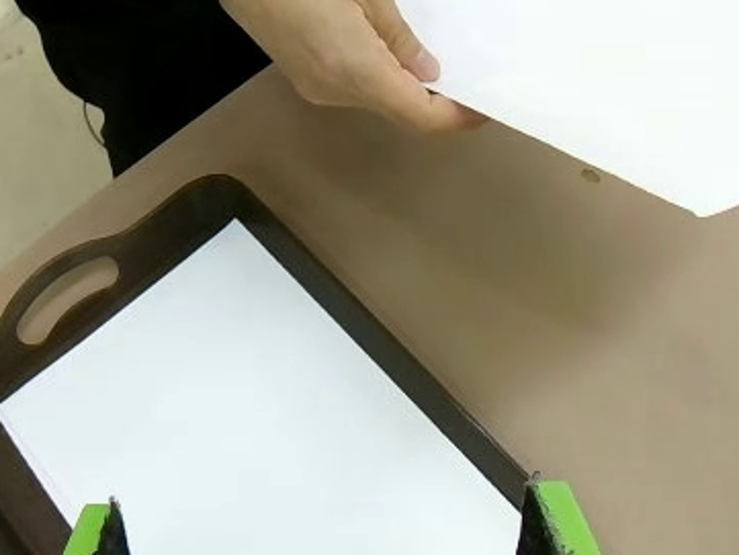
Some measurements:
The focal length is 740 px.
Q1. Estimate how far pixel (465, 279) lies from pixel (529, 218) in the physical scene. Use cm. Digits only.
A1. 7.3

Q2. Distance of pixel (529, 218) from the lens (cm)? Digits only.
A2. 55.0

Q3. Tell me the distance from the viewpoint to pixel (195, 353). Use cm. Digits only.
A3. 48.1

